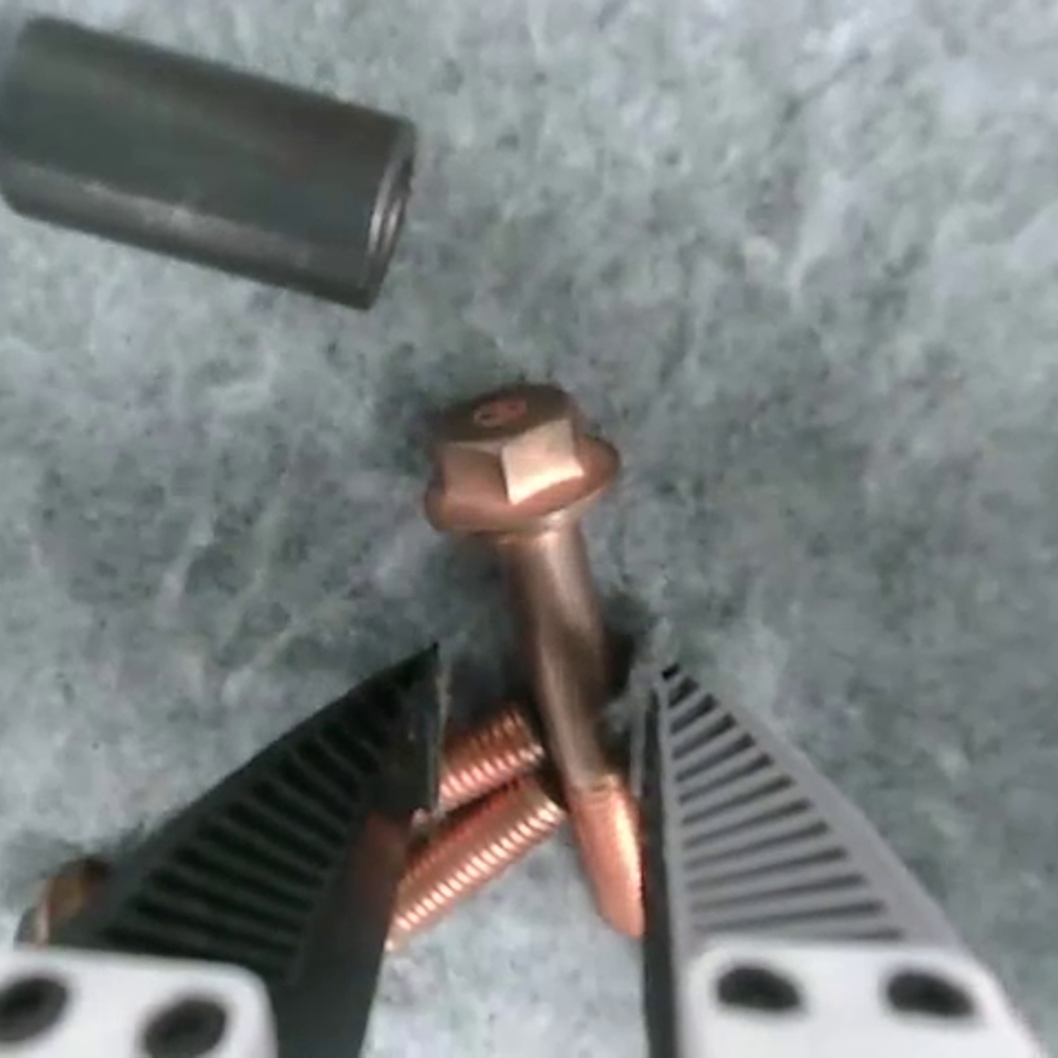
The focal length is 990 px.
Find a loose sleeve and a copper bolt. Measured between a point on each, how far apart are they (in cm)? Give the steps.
Loose sleeve: pixel (203, 159), depth ≈ 8.2 cm
Copper bolt: pixel (530, 472), depth ≈ 9.5 cm
Offset in the image plane ≈ 3.7 cm
Depth offset = 9.5 - 8.2 = 1.3 cm
Straight-line distance = sqrt(offset in the image plane^2 + depth offset^2) = sqrt(3.7^2 + 1.3^2) = 3.9 cm
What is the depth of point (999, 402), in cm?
9.4
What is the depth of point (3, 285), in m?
0.092
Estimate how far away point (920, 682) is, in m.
0.107
